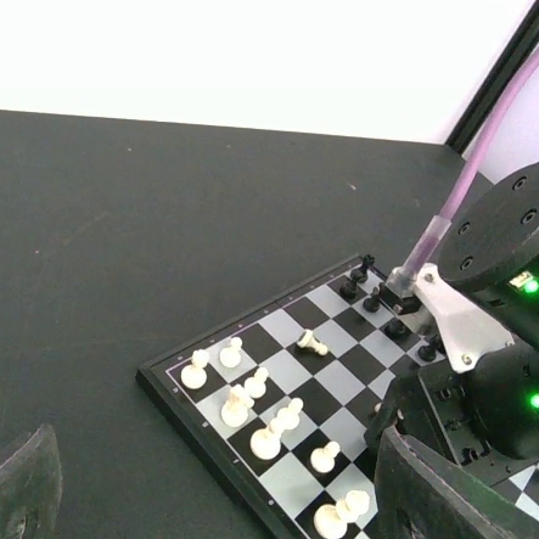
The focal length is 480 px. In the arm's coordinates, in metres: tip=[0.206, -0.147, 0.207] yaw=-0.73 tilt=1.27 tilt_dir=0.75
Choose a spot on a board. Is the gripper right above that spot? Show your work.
Board: pixel (341, 386)
Spot straight below the gripper: below the picture
Gap right in the picture ≈ 0.147 m
Gap up in the picture ≈ 0.173 m
Picture right, in the arm's axes = (cos(yaw), sin(yaw)) = (cos(-0.73), sin(-0.73)) = (0.745, -0.667)
Picture up, in the arm's axes = (-sin(yaw), cos(yaw)) = (0.667, 0.745)
Move = gap right × picture right + gap up × picture up = 0.147 × (0.745, -0.667) + 0.173 × (0.667, 0.745) = (0.225, 0.031) m
Goal = tip + move = (0.206, -0.147) + (0.225, 0.031) = (0.431, -0.116) m
Length of the move = √(0.225² + 0.031²) = 0.227 m
Lined up (within 0.02 m)? 0.227 ≥ 0.02, so no
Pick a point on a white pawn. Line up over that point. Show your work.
White pawn: pixel (192, 376)
Spot straight below the gripper: below the picture
Gap right in the picture ≈ 0.029 m
Gap up in the picture ≈ 0.155 m
Picture right, in the arm's axes = (cos(yaw), sin(yaw)) = (cos(-0.73), sin(-0.73)) = (0.745, -0.667)
Picture up, in the arm's axes = (-sin(yaw), cos(yaw)) = (0.667, 0.745)
Move = gap right × picture right + gap up × picture up = 0.029 × (0.745, -0.667) + 0.155 × (0.667, 0.745) = (0.125, 0.096) m
Goal = tip + move = (0.206, -0.147) + (0.125, 0.096) = (0.331, -0.051) m
Length of the move = √(0.125² + 0.096²) = 0.158 m
Lined up before the move (within 0.02 m)? 0.158 ≥ 0.02, so no
